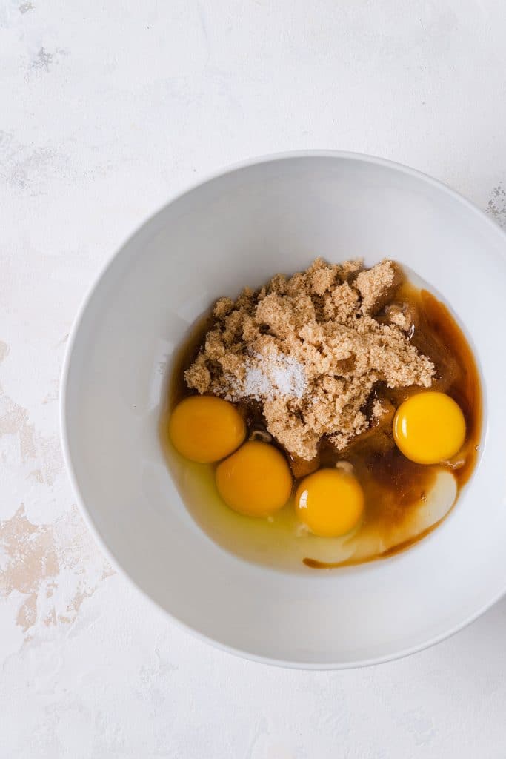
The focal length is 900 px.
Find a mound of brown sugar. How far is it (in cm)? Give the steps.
Location: (312, 352)
Opposite edges: (187, 379), (407, 329)
Span in the image = sqrt((407 - 187)^2 + (379 - 329)^2) = 226 px
True span: about 10.6 cm
Distance = focal length * true span / span in the image = 900 * 10.6 / 226 = 42.2 cm
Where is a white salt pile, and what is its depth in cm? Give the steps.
Location: (270, 378)
Opposite edges: (230, 383), (304, 373)
Span in the image = sqrt((304 - 230)^2 + (383 - 373)^2) = 75 px
True span: about 3.4 cm
Distance = focal length * true span / span in the image = 900 * 3.4 / 75 = 40.8 cm
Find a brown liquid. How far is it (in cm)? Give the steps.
Location: (377, 442)
Opposite edges: (165, 448), (479, 401)
Span in the image = sqrt((479 - 165)^2 + (448 - 401)^2) = 317 px
True span: about 15.6 cm
Distance = focal length * true span / span in the image = 900 * 15.6 / 317 = 44.3 cm
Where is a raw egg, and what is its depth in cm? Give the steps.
Location: (255, 479)
Opposite edges: (217, 486), (290, 474)
Span in the image = sqrt((290 - 217)^2 + (486 - 474)^2) = 74 px
True span: about 3.6 cm
Distance = focal length * true span / span in the image = 900 * 3.6 / 74 = 43.8 cm
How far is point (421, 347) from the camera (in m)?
0.432
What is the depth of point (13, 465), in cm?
43.8
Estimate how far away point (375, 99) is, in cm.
42.7
